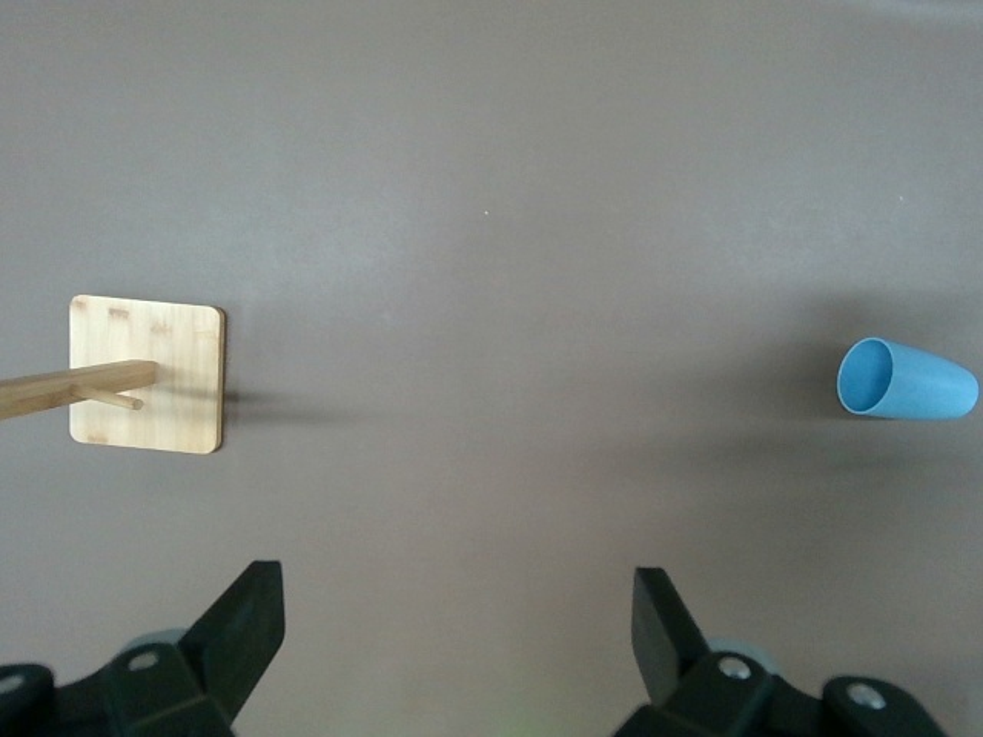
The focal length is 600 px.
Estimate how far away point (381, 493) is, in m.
0.649
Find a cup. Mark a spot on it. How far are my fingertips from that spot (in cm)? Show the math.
Where the fingertips would meet: at (458, 600), depth ≈ 16.4 cm
Cup: at (893, 380), depth ≈ 52.8 cm
Forward = object depth − fingertip depth = 52.8 − 16.4 = 36.4 cm
Right of the fingertips ≈ 36.5 cm
Down from the fingertips ≈ -5.8 cm
Straight-line distance = √(forward² + right² + down²) = √(36.4² + 36.5² + (-5.8)²) = 51.9 cm
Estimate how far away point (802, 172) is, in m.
0.606
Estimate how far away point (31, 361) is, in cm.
63.9
